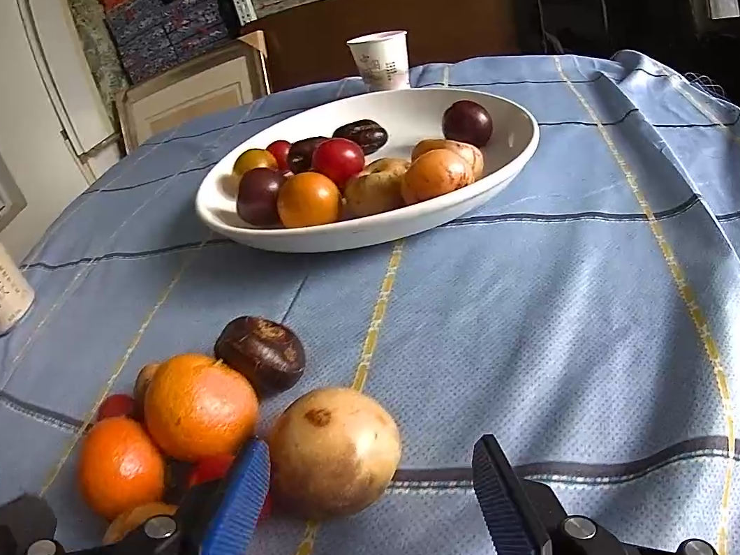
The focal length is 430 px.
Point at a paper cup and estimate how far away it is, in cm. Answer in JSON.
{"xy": [379, 52], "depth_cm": 42.5}
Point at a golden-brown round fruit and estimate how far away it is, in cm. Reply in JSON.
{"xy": [309, 197], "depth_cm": 23.6}
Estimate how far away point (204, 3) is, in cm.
109.7
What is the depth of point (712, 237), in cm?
18.1
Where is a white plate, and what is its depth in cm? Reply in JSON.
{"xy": [410, 115], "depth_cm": 36.6}
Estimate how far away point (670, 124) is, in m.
0.302
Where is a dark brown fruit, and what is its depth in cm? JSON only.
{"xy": [267, 352], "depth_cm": 17.2}
